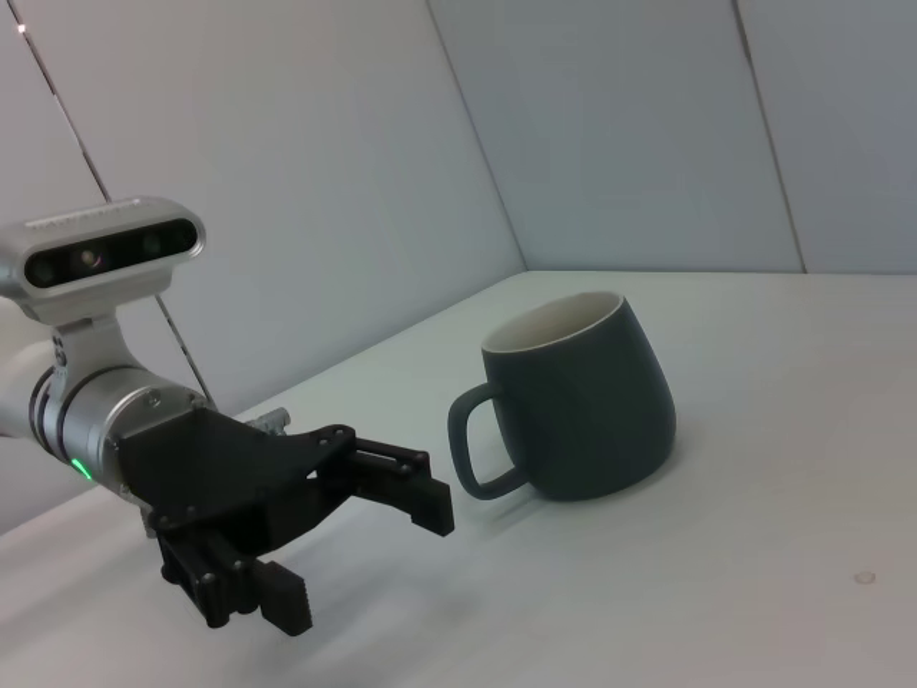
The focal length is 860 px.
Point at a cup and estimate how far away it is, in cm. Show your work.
Pixel: (578, 387)
Edges: (450, 445), (660, 369)
Apparent size = sqrt((660 - 450)**2 + (445 - 369)**2) = 223 px
Actual size ~ 12.0 cm
Depth = focal length * actual size / apparent size = 860 * 12.0 / 223 = 46.3 cm
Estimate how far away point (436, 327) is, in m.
0.912
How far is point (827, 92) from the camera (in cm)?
56.3
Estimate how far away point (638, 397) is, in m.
0.450
